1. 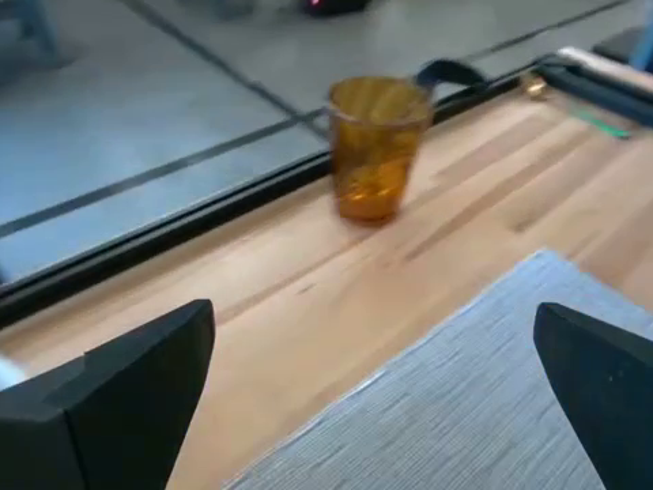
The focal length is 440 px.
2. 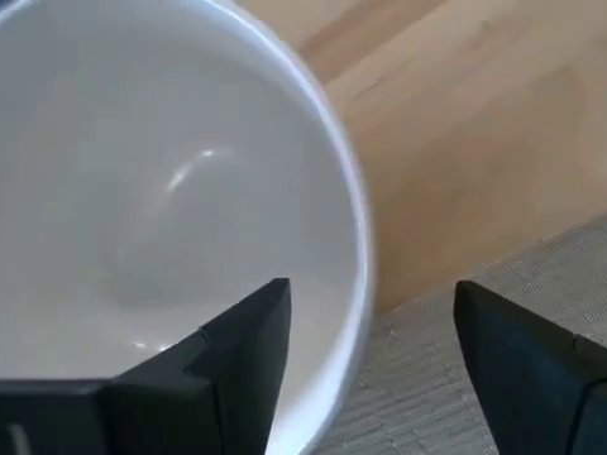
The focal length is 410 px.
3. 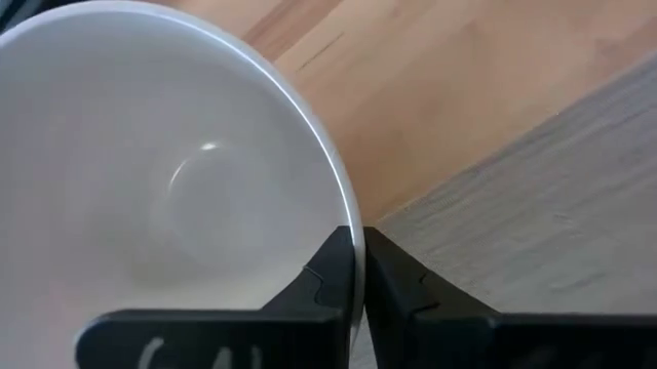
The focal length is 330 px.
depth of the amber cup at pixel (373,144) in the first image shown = 38 cm
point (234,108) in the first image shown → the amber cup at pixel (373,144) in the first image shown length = 218 cm
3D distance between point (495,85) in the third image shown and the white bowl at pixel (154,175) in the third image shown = 17 cm
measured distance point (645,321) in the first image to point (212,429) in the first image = 36 cm
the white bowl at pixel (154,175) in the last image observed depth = 15 cm
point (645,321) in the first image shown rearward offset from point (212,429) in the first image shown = 7 cm
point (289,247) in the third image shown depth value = 14 cm
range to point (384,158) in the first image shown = 39 cm
